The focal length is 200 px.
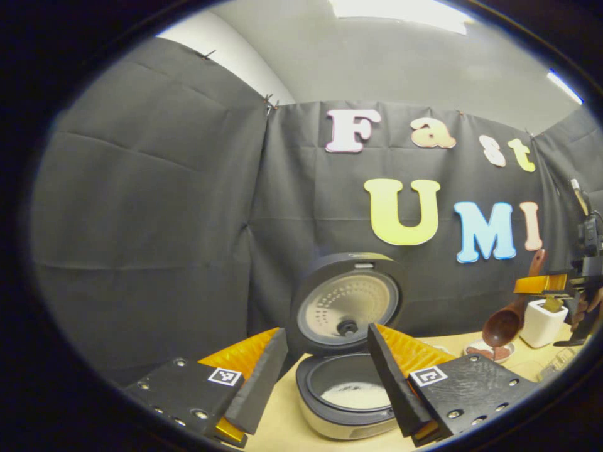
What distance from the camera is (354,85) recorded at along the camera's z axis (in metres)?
2.11

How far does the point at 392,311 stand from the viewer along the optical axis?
0.36m

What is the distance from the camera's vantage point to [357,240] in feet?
2.67

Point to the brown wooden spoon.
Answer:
(507, 321)

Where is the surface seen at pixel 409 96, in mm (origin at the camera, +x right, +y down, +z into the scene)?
(1436, -2131, 1969)

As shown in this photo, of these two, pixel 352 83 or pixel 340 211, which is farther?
pixel 352 83

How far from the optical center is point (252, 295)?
2.902ft

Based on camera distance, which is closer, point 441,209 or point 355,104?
point 441,209

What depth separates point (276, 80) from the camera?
2110mm

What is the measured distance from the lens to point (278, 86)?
2.21 metres

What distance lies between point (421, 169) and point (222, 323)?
1.19 m

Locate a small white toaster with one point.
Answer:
[544,322]

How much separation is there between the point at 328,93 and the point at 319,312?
329.4 cm

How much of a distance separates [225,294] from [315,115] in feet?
3.83

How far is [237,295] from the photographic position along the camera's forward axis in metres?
0.81

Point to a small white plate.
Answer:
[490,352]

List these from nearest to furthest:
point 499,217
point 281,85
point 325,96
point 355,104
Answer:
point 499,217 → point 355,104 → point 281,85 → point 325,96

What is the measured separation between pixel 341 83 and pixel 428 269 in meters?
2.91

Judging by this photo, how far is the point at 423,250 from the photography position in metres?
0.73

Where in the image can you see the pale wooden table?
[278, 427]

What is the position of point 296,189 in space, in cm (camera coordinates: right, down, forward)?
(-2.8, -19.7, 93.4)
